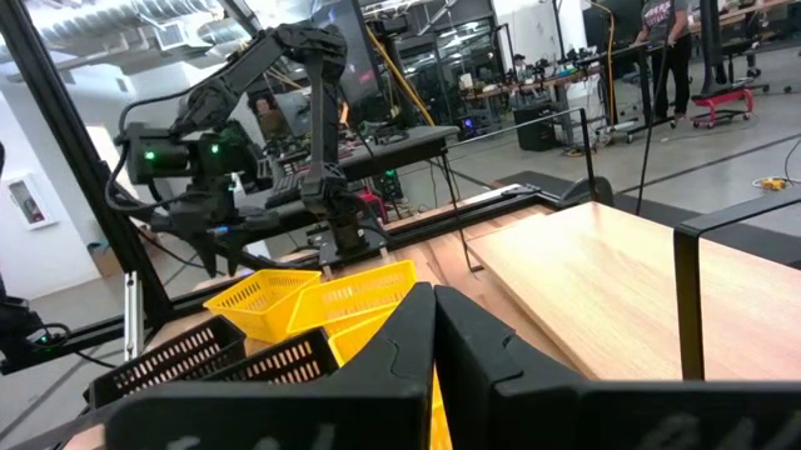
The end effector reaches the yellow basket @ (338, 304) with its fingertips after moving 8.7 centimeters to the left, 21.9 centimeters down and 35.4 centimeters forward.
